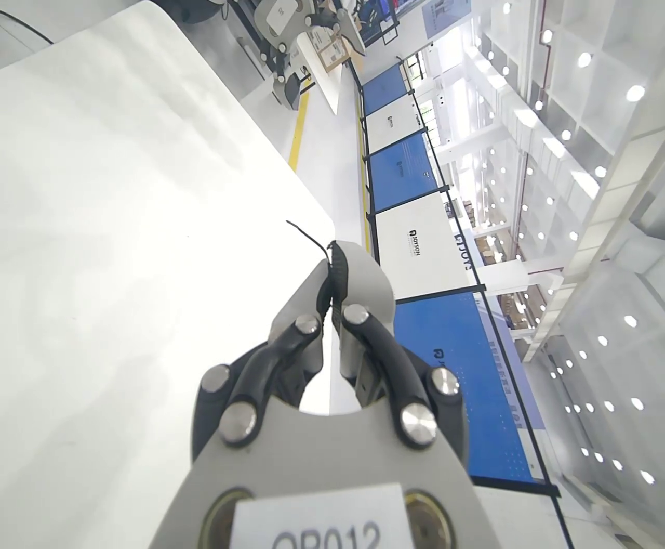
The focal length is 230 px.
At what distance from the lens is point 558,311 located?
167.91 inches

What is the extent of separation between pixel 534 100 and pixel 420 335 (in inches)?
176.05

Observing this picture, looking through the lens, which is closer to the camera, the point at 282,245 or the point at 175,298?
the point at 175,298

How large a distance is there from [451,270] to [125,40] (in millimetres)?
2164

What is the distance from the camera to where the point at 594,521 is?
3602 millimetres

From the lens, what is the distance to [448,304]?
6.143 feet

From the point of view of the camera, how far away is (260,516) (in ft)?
0.137

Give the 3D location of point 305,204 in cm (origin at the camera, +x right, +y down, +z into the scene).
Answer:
(-9.9, -12.5, 54.0)

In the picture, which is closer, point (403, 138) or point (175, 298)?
point (175, 298)

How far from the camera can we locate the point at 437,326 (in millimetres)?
1813

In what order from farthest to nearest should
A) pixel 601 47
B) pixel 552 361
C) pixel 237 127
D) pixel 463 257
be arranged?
pixel 552 361 > pixel 601 47 > pixel 463 257 > pixel 237 127

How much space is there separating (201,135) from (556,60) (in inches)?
196.28

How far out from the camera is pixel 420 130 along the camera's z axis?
3.118 m

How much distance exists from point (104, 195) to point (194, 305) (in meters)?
0.150

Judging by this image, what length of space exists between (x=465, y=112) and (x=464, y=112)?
19 mm

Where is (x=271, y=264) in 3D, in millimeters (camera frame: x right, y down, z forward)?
(-138, 11, 416)

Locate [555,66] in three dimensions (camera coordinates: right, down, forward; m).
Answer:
(2.936, -2.709, 3.279)

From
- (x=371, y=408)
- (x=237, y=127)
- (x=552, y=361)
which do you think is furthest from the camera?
(x=552, y=361)

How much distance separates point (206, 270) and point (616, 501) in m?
7.529

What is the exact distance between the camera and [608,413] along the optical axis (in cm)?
405.1

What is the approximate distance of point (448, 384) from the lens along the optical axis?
6.9 cm

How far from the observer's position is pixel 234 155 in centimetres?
39.9

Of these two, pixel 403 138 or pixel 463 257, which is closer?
pixel 463 257
